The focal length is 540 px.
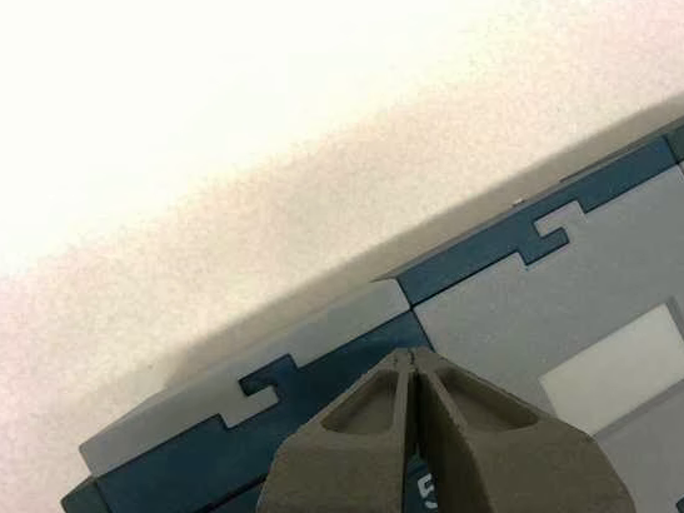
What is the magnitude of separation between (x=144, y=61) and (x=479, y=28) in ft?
0.503

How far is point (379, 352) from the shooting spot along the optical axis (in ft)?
0.510

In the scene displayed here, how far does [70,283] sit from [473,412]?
0.196 metres

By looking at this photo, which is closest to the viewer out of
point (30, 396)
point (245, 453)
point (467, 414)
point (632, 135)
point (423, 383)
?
point (467, 414)

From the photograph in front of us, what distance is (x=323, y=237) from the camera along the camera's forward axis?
0.799 feet

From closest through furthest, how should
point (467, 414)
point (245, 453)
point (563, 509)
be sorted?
1. point (563, 509)
2. point (467, 414)
3. point (245, 453)

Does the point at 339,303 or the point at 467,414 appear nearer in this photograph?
the point at 467,414

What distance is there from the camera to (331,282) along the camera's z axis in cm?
24.2

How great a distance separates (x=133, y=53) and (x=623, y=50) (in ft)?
0.755

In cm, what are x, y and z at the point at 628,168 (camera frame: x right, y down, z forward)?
(9.1, -2.8, 16.6)

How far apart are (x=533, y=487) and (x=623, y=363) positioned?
11.0 cm

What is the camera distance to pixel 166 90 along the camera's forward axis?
24.3 cm

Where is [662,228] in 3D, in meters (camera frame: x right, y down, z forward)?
(0.102, -0.009, 0.165)

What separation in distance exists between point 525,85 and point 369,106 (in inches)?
3.01

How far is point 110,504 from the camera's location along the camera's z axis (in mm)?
147

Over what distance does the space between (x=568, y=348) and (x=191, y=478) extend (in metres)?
0.115

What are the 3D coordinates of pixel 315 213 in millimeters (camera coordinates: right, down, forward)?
(-11, -19, 244)

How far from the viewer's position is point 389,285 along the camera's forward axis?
0.158 meters

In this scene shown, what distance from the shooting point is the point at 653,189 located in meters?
0.166

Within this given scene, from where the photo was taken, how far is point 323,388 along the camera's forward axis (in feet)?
0.504

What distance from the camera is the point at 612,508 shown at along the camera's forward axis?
0.067 meters

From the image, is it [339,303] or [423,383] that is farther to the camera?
[339,303]

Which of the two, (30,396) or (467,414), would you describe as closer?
(467,414)
